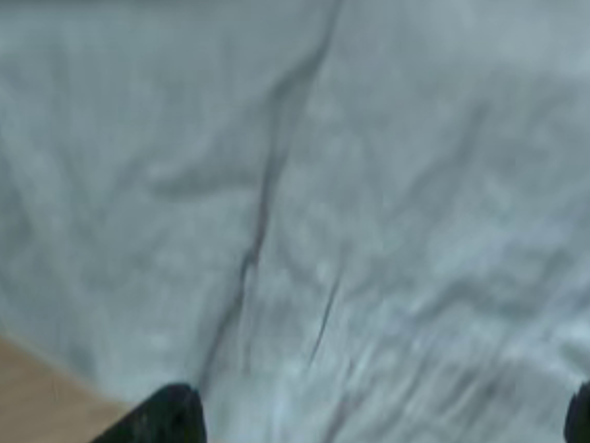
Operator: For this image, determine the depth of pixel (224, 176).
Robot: 19.6 centimetres
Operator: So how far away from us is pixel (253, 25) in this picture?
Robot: 18.0 centimetres
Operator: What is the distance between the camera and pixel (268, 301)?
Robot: 21.1 centimetres
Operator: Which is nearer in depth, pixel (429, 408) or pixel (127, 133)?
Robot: pixel (127, 133)
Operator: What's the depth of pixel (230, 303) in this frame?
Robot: 20.9 centimetres
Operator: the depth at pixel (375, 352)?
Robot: 22.5 centimetres
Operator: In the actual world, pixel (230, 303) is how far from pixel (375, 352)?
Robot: 5.2 centimetres
